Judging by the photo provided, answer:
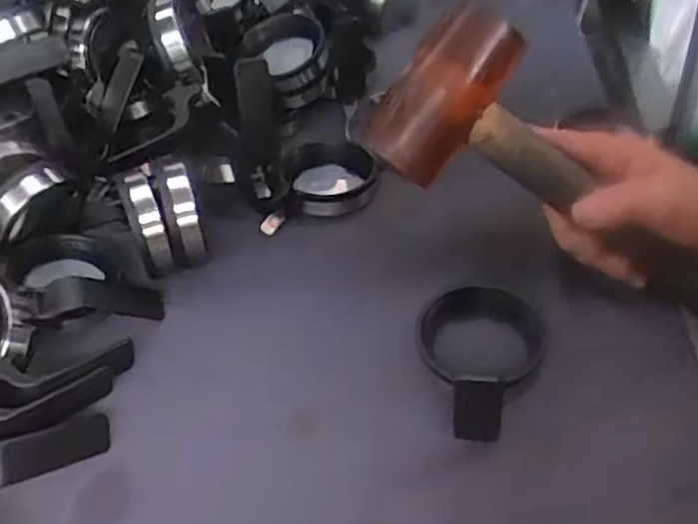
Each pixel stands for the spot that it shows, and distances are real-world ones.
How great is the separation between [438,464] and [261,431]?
0.099 m

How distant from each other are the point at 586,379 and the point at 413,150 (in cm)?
15.9

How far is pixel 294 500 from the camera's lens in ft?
1.181

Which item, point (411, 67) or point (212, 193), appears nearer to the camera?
point (411, 67)

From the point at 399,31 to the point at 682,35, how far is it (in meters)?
0.781

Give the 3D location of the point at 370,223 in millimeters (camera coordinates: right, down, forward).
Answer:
(15, -27, 489)

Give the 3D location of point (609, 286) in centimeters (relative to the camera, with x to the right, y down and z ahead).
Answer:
(15.8, 1.5, 42.6)

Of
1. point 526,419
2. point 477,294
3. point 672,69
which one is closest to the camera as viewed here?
point 526,419

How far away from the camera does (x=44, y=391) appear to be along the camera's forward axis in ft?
1.248

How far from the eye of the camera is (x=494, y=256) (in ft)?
1.480

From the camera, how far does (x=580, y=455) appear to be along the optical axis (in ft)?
1.176

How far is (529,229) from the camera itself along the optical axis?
1.496ft

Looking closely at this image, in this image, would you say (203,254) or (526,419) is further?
(203,254)

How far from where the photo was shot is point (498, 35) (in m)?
0.390

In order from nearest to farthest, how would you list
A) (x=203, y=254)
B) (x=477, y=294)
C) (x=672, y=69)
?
(x=477, y=294), (x=203, y=254), (x=672, y=69)

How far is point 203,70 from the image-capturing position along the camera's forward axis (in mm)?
494

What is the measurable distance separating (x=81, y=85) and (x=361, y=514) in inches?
15.18

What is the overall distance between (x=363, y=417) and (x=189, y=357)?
0.114 metres

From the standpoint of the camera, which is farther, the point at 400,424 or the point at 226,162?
the point at 226,162

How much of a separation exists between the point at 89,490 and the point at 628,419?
0.939 feet

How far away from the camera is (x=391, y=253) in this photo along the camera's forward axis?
0.475m

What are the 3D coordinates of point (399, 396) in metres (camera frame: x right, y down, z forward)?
(0.029, 0.077, 0.400)

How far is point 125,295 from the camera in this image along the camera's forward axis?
0.437 m
